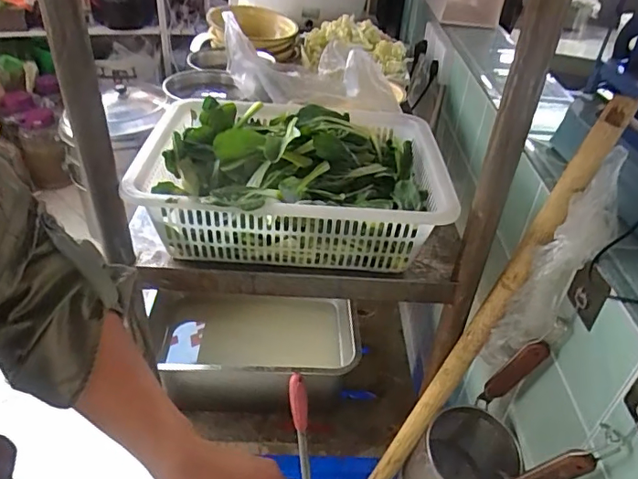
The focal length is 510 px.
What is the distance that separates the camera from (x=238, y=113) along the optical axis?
0.80 m

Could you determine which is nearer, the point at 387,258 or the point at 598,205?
the point at 598,205

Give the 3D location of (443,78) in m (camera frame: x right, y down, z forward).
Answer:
(0.258, -0.334, 1.059)

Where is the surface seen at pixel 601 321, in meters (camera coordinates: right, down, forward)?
(0.300, 0.087, 0.542)

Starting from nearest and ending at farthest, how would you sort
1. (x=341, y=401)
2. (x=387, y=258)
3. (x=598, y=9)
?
(x=387, y=258) → (x=341, y=401) → (x=598, y=9)

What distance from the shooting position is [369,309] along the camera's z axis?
1.16 m

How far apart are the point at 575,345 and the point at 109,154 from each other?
573 millimetres

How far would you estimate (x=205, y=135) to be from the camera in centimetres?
76.6

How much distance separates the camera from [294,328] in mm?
1076

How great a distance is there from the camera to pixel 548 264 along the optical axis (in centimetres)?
57.6

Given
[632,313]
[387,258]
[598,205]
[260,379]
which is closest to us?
[632,313]

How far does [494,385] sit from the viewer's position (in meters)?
0.72

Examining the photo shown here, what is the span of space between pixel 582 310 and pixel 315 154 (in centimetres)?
38.3

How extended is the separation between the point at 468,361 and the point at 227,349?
1.852 feet

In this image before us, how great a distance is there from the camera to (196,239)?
63.4 cm

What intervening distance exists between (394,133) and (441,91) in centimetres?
35.3

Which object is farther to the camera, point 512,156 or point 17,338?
point 512,156

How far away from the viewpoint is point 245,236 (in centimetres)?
62.5

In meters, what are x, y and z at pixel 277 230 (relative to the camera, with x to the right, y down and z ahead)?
(-0.050, -0.010, 0.616)

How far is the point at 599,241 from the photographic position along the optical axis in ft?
1.81

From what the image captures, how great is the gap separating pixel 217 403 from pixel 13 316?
0.57 meters

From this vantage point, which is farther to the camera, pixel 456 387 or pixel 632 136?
pixel 456 387

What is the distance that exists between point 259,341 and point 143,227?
1.439ft
